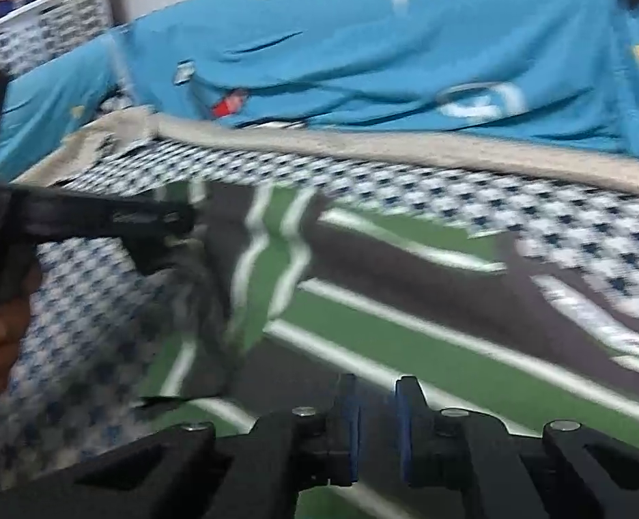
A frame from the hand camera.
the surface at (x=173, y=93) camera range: 0.665 m.
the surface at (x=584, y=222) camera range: 0.273 m.
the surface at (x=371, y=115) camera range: 0.443 m.
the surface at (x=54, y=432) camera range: 0.265 m.
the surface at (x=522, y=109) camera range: 0.338 m.
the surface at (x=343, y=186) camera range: 0.394 m.
